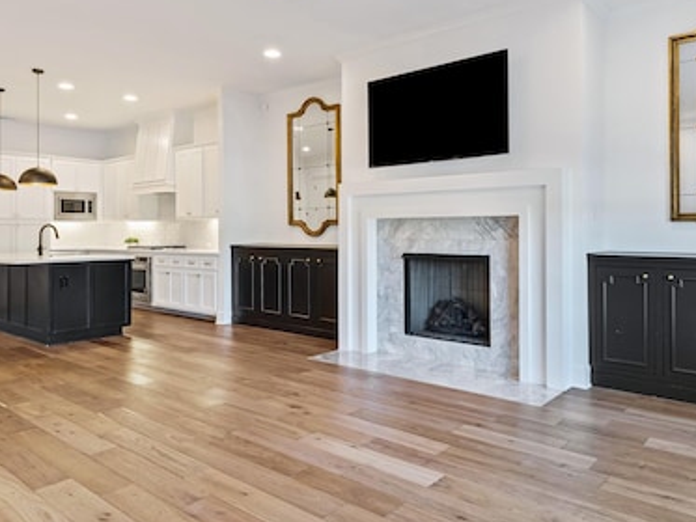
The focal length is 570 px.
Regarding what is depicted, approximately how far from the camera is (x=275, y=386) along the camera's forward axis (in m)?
4.37

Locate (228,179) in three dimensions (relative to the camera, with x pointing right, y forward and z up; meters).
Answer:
(-1.52, 7.26, 1.05)

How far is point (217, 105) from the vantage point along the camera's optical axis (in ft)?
25.3

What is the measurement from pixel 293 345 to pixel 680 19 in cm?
447

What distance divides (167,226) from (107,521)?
23.8 feet

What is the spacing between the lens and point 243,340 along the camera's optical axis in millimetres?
6204

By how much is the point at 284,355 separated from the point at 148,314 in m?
3.59

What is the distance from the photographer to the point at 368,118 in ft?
17.6

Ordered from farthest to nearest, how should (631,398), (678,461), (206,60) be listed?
(206,60) > (631,398) > (678,461)

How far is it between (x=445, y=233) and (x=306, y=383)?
5.71 feet

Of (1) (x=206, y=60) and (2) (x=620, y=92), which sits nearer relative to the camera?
(2) (x=620, y=92)

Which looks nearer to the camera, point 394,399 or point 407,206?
point 394,399

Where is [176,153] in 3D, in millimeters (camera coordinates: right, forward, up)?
(-2482, 8260, 1574)

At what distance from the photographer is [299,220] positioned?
7.03 m

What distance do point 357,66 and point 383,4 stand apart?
1.17m

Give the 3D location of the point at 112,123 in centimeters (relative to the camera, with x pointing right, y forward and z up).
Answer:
(-389, 944, 229)

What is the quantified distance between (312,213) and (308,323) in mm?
1356

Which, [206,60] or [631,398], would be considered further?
[206,60]

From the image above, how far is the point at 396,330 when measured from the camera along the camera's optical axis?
17.8 feet

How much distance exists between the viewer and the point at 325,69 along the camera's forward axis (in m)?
6.21

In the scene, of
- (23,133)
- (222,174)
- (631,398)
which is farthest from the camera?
(23,133)

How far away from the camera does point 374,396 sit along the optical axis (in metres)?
4.09

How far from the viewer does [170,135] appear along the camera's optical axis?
8433 mm
